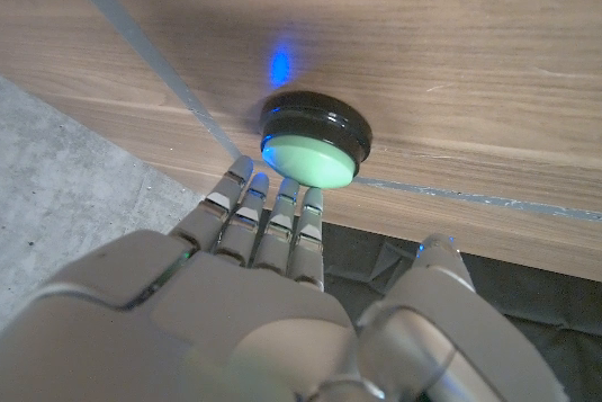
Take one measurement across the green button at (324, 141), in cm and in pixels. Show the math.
Physical size ~ 7.1 cm
Edges: (261, 129), (369, 151)
Apparent size = sqrt((369 - 261)**2 + (151 - 129)**2) = 110 px
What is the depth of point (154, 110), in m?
0.233
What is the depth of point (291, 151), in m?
0.150
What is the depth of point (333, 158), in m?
0.147
